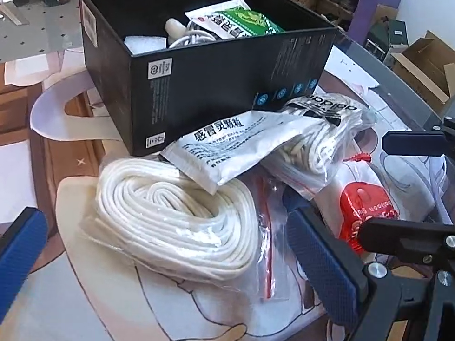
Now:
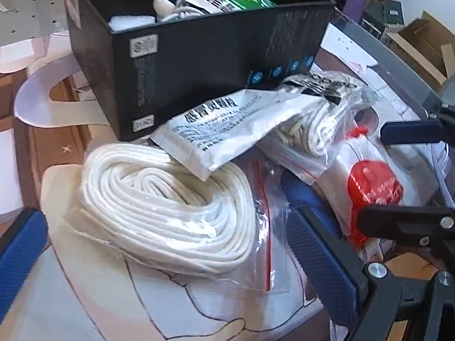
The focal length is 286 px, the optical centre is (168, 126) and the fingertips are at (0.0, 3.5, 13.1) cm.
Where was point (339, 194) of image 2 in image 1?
[333, 211]
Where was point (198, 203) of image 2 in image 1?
[205, 215]
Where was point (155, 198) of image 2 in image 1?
[166, 209]
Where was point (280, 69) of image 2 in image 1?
[284, 91]
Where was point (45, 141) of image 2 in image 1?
[60, 154]
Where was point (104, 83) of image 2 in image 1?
[120, 101]
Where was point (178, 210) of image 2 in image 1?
[187, 221]
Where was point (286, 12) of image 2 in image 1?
[291, 37]
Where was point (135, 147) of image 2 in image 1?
[147, 163]
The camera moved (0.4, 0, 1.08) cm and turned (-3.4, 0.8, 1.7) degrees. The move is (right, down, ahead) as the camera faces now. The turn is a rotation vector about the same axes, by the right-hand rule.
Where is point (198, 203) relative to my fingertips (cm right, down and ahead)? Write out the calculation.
In image 1: (205, 215)
Lens distortion: small
With the camera's turn undone = (205, 215) rotated by (3.4, -0.8, -1.7) degrees = (203, 196)
Disparity in y = 196 - 203 = -7 px, too small to triangulate
Depth by eye ~ 13.0 cm
Right of the camera = (x - centre x) * depth / focal length = (198 - 168) * 13.0 / 286 = 1.4 cm
Down from the camera = (y - centre y) * depth / focal length = (203 - 126) * 13.0 / 286 = 3.5 cm
From the fingertips = (right, down, depth) - fingertips = (1.4, 3.5, 13.0) - (0.0, 3.5, 13.1) = (1.4, 0.0, -0.1) cm
Between the fingers? yes
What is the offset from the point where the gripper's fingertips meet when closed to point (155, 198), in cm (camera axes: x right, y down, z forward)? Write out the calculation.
In image 1: (166, 209)
Lens distortion: small
With the camera's turn undone = (166, 209) rotated by (3.4, -0.8, -1.7) degrees = (164, 191)
Disparity in x = 164 - 155 = 9 px, too small to triangulate
Depth by eye ~ 12.4 cm
Right of the camera = (x - centre x) * depth / focal length = (155 - 168) * 12.4 / 286 = -0.6 cm
Down from the camera = (y - centre y) * depth / focal length = (198 - 126) * 12.4 / 286 = 3.1 cm
From the fingertips = (right, down, depth) - fingertips = (-0.6, 3.1, 12.4) - (0.0, 3.5, 13.1) = (-0.6, -0.4, -0.7) cm
Between the fingers? yes
